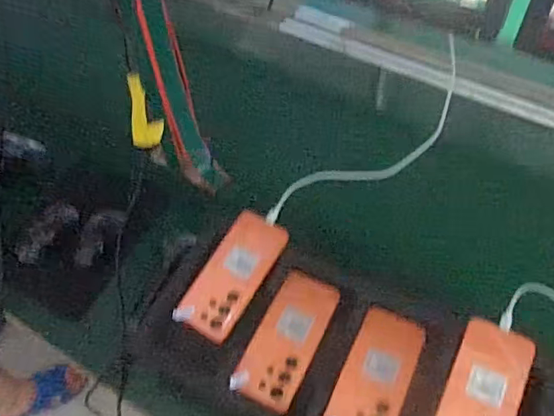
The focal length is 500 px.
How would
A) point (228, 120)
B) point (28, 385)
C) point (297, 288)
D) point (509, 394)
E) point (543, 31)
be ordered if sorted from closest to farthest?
point (543, 31) → point (509, 394) → point (297, 288) → point (228, 120) → point (28, 385)

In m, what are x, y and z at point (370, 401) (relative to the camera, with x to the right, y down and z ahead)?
(0.108, 0.224, 0.582)

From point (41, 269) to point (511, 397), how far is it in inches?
27.34

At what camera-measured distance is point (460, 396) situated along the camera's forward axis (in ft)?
1.876

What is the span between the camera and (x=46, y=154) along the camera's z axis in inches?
35.84

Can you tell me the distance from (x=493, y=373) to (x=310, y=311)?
8.82 inches

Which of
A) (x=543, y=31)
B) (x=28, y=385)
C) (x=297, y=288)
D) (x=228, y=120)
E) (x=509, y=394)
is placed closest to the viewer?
(x=543, y=31)

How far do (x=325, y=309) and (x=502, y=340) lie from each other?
21.4cm

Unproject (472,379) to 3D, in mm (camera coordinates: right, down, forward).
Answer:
(226, 198, 580)

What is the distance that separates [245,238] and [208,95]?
16.92 inches

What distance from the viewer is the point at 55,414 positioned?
1.276 m

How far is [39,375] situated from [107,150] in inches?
27.71

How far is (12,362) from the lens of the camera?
1252mm

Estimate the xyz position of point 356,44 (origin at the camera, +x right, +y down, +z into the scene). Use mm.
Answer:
(172, -351, 1078)

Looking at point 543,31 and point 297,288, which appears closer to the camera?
point 543,31

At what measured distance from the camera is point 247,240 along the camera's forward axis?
2.229ft

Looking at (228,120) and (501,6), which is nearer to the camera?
(501,6)

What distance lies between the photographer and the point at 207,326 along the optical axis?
63.5 centimetres

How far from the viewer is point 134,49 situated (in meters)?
0.670

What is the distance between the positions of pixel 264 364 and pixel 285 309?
2.94 inches

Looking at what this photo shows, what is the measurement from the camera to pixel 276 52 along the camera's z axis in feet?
3.574

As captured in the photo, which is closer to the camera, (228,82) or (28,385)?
(228,82)

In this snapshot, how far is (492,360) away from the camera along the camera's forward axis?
1.920 ft
